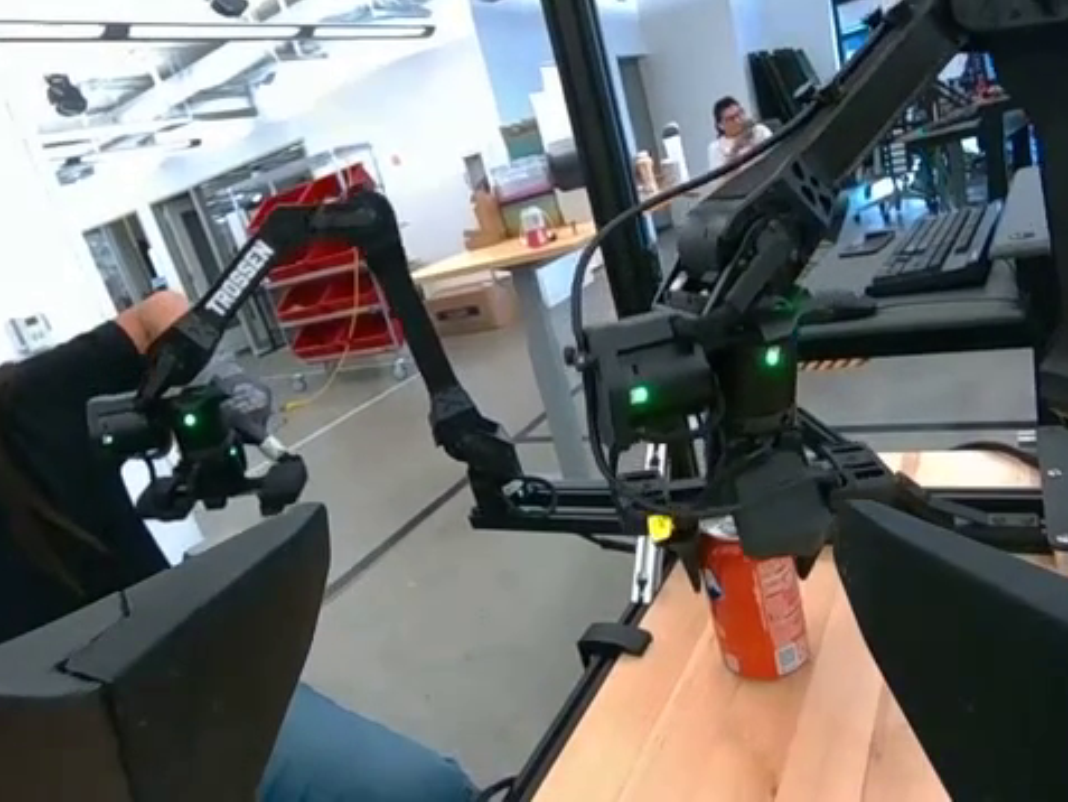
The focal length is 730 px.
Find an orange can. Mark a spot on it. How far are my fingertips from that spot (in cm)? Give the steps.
Where the fingertips would meet: at (591, 526), depth: about 10.9 cm
Orange can: at (755, 590), depth: about 49.9 cm
Forward = object depth - fingertip depth = 49.9 - 10.9 = 39.0 cm
Right of the fingertips: about 15.2 cm
Down from the fingertips: about 11.1 cm
Total distance = sqrt(forward^2 + right^2 + down^2) = sqrt(39.0^2 + 15.2^2 + 11.1^2) = 43.3 cm
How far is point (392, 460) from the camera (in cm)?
377.7
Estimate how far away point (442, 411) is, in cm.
83.5
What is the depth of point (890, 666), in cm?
9.5
